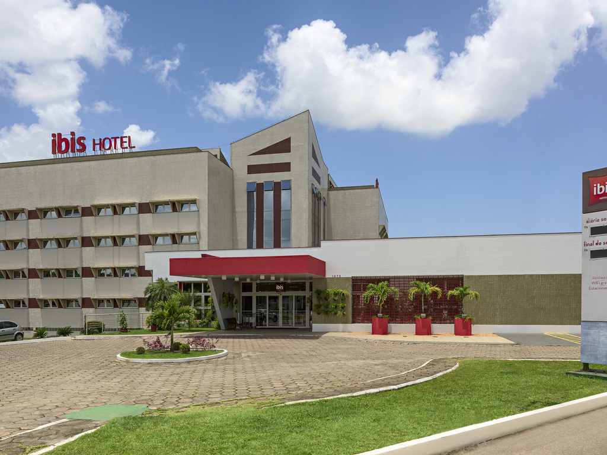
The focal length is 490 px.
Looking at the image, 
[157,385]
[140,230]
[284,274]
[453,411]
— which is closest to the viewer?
[453,411]

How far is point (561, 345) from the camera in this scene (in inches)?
857

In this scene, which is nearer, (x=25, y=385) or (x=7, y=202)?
(x=25, y=385)

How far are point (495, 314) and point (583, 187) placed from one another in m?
18.2

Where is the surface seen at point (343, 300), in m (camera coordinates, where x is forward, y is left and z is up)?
(30.88, -2.53, -4.63)

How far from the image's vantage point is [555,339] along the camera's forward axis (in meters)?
24.3

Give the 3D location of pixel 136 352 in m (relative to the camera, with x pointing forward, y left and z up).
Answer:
(19.33, 6.63, -4.96)

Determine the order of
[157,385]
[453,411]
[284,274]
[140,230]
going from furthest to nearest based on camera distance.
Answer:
[140,230] → [284,274] → [157,385] → [453,411]

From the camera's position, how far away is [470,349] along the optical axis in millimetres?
21016

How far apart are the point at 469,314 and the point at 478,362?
579 inches

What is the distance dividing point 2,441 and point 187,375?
670 cm

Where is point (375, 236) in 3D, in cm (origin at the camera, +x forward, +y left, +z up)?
(5825, -859, -102)

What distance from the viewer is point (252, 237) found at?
4691 centimetres

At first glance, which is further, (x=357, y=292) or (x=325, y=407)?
(x=357, y=292)

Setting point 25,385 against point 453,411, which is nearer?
point 453,411

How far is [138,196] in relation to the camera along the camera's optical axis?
43.6m

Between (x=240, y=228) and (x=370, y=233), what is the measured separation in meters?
18.1

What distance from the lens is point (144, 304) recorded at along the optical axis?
38.6 metres

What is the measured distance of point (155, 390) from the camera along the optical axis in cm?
1177

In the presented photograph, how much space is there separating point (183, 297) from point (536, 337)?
22605 millimetres

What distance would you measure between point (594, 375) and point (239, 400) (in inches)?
326

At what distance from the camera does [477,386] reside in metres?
10.7

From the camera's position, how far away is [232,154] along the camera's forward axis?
47906 millimetres
